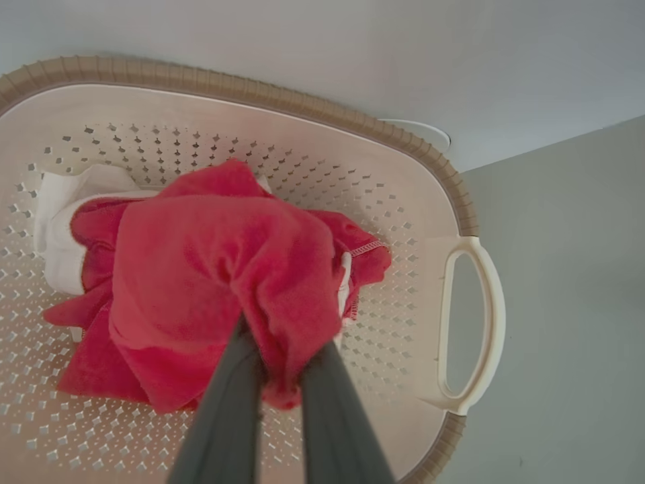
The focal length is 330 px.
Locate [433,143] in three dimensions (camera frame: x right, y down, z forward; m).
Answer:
(0.078, -0.070, 0.247)

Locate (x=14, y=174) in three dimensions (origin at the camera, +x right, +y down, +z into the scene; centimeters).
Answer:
(-18.0, -4.1, 16.9)

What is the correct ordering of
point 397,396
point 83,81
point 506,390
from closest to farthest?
point 83,81 < point 397,396 < point 506,390

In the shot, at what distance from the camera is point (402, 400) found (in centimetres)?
23.3

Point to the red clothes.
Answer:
[212, 262]

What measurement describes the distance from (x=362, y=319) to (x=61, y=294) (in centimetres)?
23.3

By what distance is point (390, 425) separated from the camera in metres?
0.229

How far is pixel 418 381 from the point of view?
231mm

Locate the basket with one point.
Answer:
(227, 80)

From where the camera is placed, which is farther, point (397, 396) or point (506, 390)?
point (506, 390)

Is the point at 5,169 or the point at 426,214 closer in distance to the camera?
the point at 5,169

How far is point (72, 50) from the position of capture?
17.1cm

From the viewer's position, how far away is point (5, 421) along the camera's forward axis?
152 mm

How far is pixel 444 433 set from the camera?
20.8cm

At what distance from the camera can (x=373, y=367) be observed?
0.857ft

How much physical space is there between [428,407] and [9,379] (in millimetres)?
266

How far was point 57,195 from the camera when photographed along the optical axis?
0.634 feet

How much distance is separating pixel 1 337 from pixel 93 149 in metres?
0.130

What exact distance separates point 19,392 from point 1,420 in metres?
0.019
